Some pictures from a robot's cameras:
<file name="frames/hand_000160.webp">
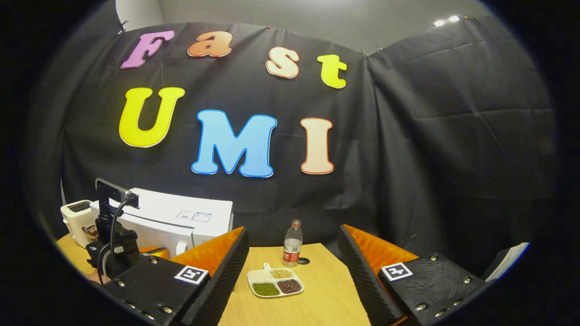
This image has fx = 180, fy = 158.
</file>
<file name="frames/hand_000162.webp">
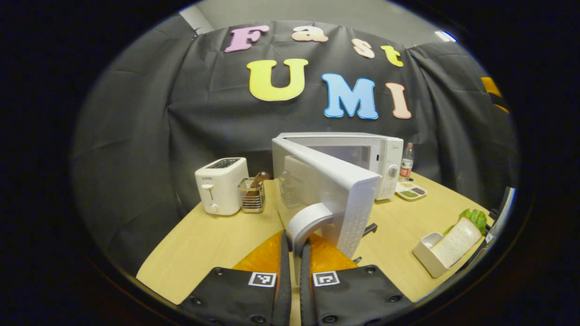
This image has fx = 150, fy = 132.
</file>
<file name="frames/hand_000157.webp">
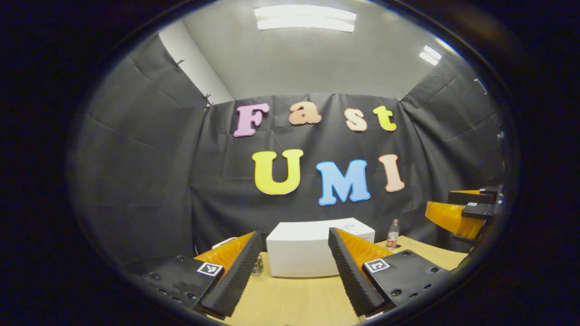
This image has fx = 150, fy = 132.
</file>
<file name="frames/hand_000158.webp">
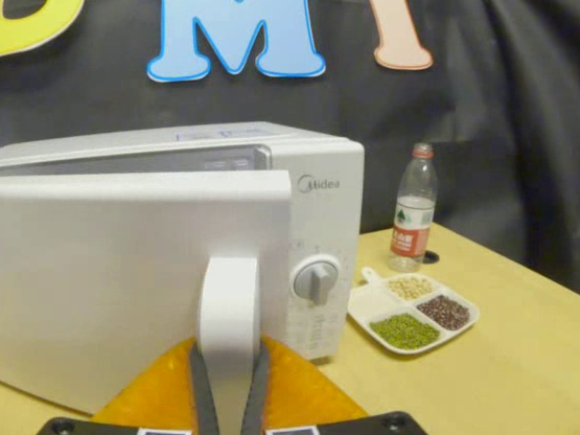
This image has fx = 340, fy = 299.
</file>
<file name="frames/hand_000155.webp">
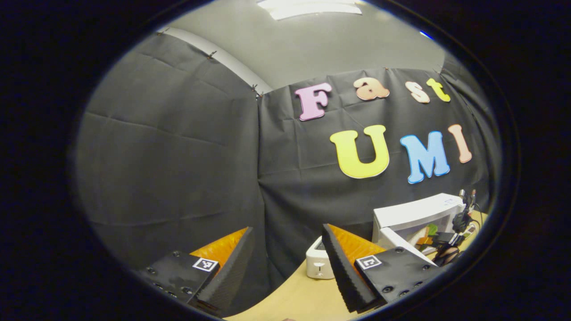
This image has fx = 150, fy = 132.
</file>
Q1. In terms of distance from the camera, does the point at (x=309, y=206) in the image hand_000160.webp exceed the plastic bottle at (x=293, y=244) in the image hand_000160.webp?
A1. Yes.

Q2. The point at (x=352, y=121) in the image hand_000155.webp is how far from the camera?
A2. 81.9 centimetres.

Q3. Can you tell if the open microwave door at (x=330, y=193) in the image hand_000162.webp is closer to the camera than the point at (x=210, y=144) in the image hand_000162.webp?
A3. Yes.

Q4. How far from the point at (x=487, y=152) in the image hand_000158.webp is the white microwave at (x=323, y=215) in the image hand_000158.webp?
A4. 82.4 centimetres.

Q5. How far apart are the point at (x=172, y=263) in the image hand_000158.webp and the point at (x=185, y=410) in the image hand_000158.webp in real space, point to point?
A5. 7.1 centimetres.

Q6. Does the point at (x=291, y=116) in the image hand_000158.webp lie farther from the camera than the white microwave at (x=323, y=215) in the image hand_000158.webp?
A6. Yes.

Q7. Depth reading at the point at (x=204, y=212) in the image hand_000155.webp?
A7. 52.7 centimetres.

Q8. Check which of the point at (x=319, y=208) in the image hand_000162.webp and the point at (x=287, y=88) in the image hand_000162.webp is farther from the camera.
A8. The point at (x=287, y=88) in the image hand_000162.webp.

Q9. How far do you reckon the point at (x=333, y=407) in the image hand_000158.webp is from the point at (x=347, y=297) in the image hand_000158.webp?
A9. 23.2 centimetres.

